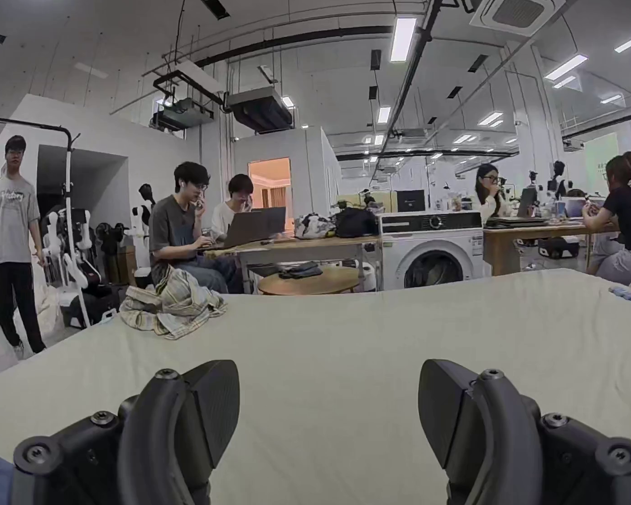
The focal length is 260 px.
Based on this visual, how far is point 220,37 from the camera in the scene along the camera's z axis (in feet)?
11.887

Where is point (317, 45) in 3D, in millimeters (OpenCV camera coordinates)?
(6, -5002, 4933)

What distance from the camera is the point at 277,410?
1.197ft

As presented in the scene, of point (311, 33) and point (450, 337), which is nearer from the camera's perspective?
point (450, 337)

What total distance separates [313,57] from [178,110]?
3.629m

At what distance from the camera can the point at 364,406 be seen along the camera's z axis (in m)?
0.356

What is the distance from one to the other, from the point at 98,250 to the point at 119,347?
14.439 ft

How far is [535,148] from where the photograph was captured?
4295 millimetres

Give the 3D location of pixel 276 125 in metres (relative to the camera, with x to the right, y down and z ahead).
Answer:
(-0.956, -3.074, 5.746)

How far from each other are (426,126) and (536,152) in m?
3.933

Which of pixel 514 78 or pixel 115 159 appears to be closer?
pixel 115 159

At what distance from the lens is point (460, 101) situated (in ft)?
22.173

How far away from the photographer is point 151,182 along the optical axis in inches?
172.97

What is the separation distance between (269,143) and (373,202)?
9.814ft

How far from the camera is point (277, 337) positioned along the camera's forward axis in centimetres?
64.2

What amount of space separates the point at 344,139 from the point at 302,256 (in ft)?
23.722

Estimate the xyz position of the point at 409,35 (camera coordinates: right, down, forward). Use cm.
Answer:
(130.5, -308.8, 264.5)

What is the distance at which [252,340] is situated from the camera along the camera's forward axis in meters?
0.619

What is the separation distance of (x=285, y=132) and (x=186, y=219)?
5192 millimetres

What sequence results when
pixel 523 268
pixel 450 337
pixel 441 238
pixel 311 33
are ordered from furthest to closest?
pixel 311 33, pixel 523 268, pixel 441 238, pixel 450 337

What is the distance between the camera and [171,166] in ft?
16.297

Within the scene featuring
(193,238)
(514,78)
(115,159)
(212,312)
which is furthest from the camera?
(514,78)

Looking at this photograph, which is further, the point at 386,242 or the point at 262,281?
the point at 262,281
